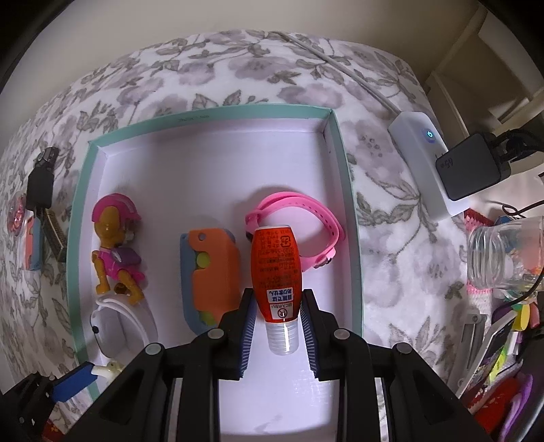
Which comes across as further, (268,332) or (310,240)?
(310,240)

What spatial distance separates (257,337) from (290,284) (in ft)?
0.20

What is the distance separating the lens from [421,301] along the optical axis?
0.15 metres

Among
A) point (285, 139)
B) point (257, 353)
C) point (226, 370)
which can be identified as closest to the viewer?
point (226, 370)

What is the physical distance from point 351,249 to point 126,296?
0.550 ft

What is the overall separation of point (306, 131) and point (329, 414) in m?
0.25

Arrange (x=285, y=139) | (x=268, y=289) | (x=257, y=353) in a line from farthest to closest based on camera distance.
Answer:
(x=285, y=139) → (x=257, y=353) → (x=268, y=289)

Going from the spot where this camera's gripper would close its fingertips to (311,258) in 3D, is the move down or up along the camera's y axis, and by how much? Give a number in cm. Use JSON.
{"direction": "up", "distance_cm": 2.4}

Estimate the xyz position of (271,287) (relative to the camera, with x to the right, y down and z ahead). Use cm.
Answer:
(-0.2, 2.5, 10.9)

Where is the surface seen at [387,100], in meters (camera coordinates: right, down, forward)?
(0.136, -0.169, 0.185)

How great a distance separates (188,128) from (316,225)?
13.8 cm

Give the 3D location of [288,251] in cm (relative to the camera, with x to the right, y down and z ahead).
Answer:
(0.7, 0.6, 11.2)

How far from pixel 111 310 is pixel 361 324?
20.1cm

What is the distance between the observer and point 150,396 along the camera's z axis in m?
0.04

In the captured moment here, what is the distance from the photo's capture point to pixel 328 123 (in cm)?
15.4

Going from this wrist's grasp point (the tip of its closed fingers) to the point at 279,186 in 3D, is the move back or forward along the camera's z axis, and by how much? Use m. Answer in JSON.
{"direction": "forward", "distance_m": 0.030}

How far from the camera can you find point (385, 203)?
16.5cm

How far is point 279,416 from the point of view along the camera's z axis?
129mm

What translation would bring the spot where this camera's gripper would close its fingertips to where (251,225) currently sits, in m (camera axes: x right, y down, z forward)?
(-0.017, -0.046, 0.005)

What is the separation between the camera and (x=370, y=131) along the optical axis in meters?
0.18

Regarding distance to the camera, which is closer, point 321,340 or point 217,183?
point 321,340

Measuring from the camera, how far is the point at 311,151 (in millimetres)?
166

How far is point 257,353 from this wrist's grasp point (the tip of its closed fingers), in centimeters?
5.0

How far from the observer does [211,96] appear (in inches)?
6.89

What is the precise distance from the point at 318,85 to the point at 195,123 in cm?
14.0

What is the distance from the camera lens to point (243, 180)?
15.8 centimetres
